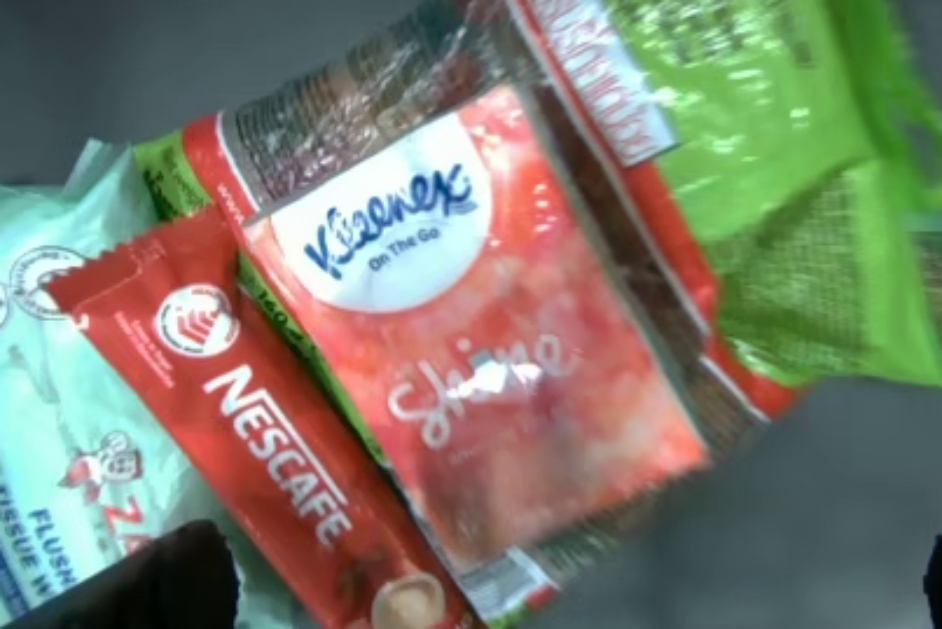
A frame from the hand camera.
For the red packet at 171,323 to end up at the green packet at 674,3, does it shift right or left? Right.
In the picture, does the teal packet at 26,466 sit to the left or to the right of the jaws of the gripper? Left.
From the green packet at 674,3, which vertical direction in the image leads to the teal packet at 26,466? Say up or down. Down.
